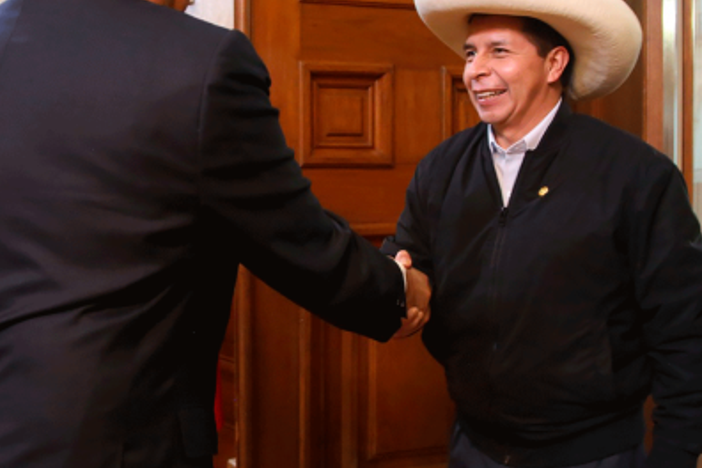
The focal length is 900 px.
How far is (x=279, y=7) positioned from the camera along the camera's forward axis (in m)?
1.81

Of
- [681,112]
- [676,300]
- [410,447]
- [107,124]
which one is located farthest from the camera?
[681,112]

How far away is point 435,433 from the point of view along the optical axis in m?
2.08

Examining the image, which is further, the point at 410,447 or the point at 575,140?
the point at 410,447

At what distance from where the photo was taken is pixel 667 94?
2272 millimetres

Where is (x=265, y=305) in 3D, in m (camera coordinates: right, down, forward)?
(-0.18, 0.14, 1.84)

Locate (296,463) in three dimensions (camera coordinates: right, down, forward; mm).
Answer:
(-114, 472, 1897)

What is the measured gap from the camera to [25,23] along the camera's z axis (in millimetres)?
947

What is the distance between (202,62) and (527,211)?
27.1 inches

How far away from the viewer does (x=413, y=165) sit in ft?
6.51

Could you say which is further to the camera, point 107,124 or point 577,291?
point 577,291

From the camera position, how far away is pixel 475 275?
4.84 feet

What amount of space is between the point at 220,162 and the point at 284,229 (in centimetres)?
13

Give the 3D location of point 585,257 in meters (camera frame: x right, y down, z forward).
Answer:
(0.36, 0.03, 1.41)

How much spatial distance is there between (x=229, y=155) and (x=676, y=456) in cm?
86

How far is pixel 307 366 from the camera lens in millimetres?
1898

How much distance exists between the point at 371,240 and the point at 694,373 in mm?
772

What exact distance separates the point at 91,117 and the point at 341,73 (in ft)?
3.39

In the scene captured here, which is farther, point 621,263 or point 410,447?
point 410,447

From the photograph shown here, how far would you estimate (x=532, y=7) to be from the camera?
143 cm

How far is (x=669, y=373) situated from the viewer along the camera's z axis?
1.42 m

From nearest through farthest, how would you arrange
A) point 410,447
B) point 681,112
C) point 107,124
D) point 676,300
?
point 107,124
point 676,300
point 410,447
point 681,112

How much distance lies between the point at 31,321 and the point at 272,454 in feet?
3.42
